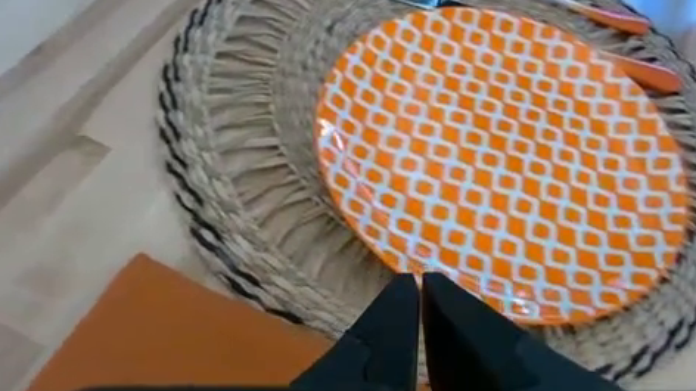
The distance between the lens and pixel (538, 198) is 27 cm.
Subtracting the depth of pixel (103, 117) from that of pixel (404, 12) gives 7 cm.
In this image, the depth of pixel (680, 80) is roughly 34 cm.
